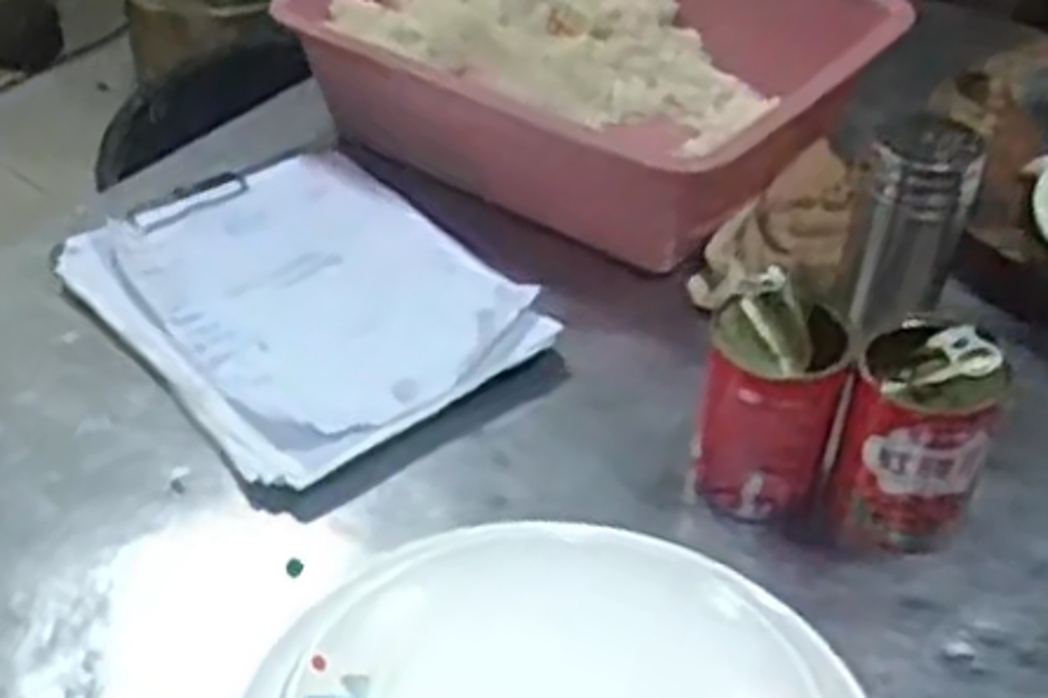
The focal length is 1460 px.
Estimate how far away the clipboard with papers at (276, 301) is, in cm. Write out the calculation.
Edge pixels: (229, 466), (537, 285)
Actual size ≈ 23.5 cm
Apparent size = √((537 - 229)² + (466 - 285)²) = 357 px
Distance from the camera = focal length · actual size / apparent size = 1460 · 23.5 / 357 = 96.1 cm
